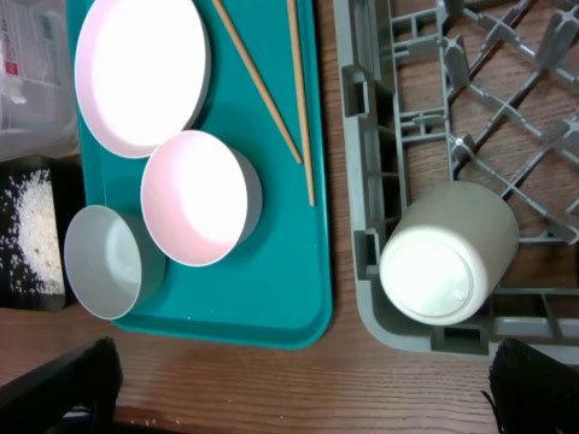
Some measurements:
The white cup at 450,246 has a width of 5.7 cm.
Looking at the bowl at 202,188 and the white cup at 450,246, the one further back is the bowl.
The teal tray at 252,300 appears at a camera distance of 38.3 cm.
